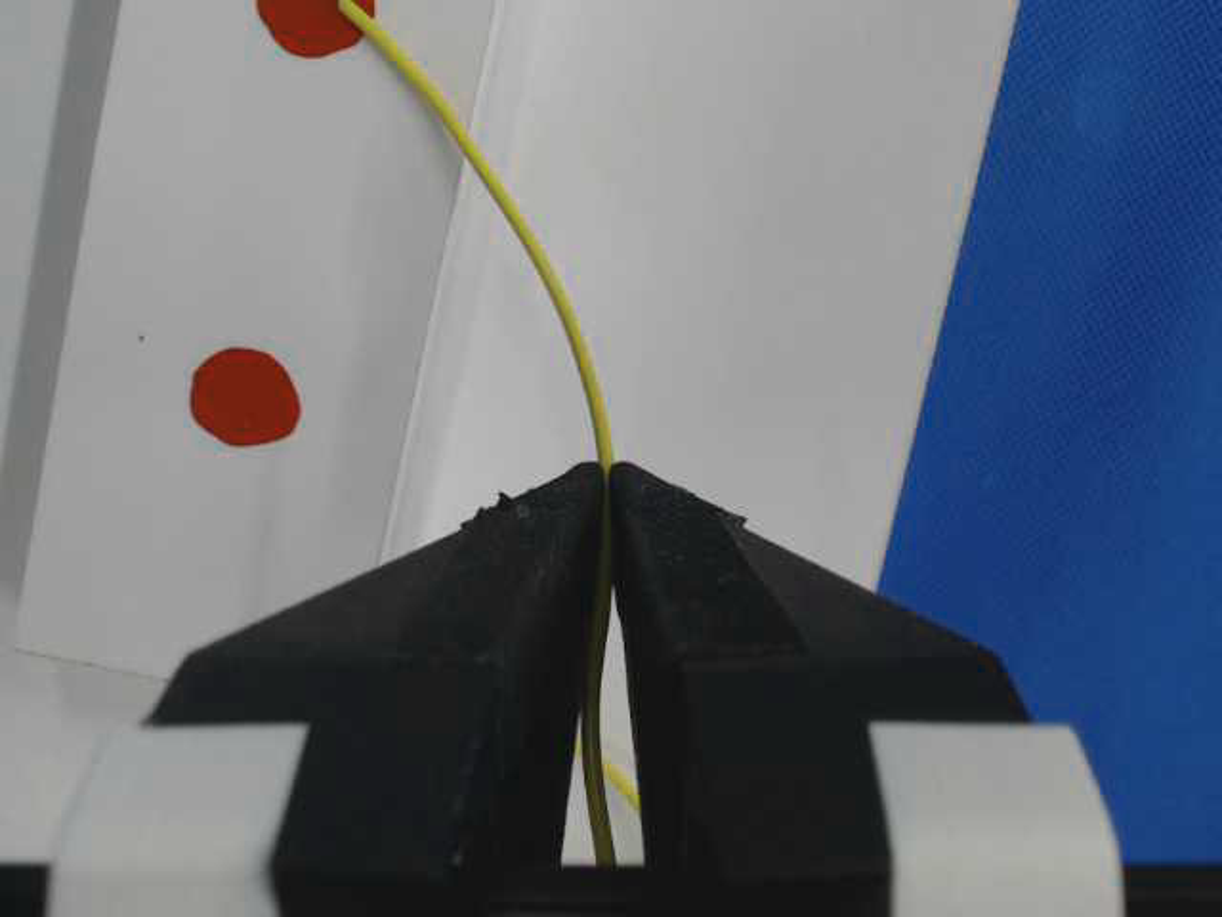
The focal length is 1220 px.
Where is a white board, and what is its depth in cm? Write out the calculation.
Position in the image: (176, 535)
Opposite edges: (70, 313), (414, 375)
Span in the image = sqrt((414 - 70)^2 + (375 - 313)^2) = 350 px
Real span ≈ 5.2 cm
Distance from the camera = focal length * real span / span in the image = 1220 * 5.2 / 350 = 18.1 cm
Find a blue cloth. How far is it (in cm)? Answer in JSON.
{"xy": [1058, 533], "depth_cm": 23.0}
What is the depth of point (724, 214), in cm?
21.6
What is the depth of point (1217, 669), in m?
0.233
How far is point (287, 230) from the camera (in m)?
0.181
